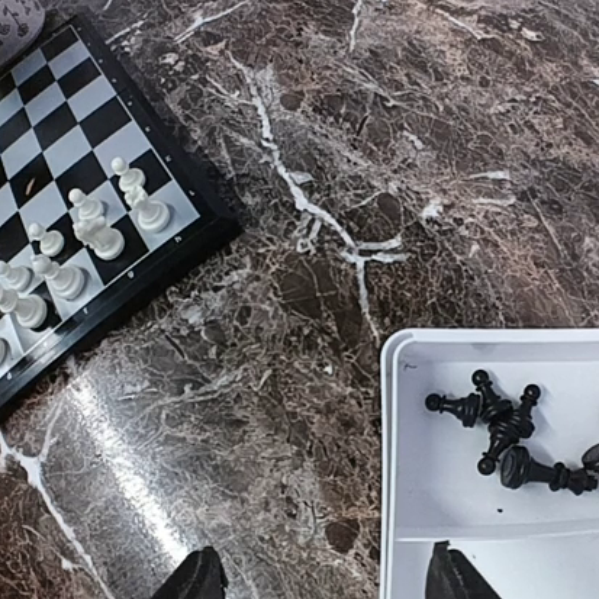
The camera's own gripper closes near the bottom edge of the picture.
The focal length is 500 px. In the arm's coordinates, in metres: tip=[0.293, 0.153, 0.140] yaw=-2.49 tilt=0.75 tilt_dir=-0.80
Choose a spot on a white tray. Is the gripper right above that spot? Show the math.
White tray: pixel (525, 344)
Going straight down, the gripper lands at: (356, 517)
Offset right in the picture ≈ 0.072 m
Offset up in the picture ≈ 0.070 m
Picture right, in the arm's axes = (cos(yaw), sin(yaw)) = (cos(-2.49), sin(-2.49)) = (-0.795, -0.606)
Picture up, in the arm's axes = (-sin(yaw), cos(yaw)) = (0.606, -0.795)
Move = offset right · picture right + offset up · picture up = 0.072 · (-0.795, -0.606) + 0.070 · (0.606, -0.795) = (-0.015, -0.099) m
New position = tip + move = (0.293, 0.153) + (-0.015, -0.099) = (0.278, 0.054) m
Distance to move = √((-0.015)² + (-0.099)²) = 0.100 m
Lined up (within 0.02 m)? 0.100 ≥ 0.02, so no
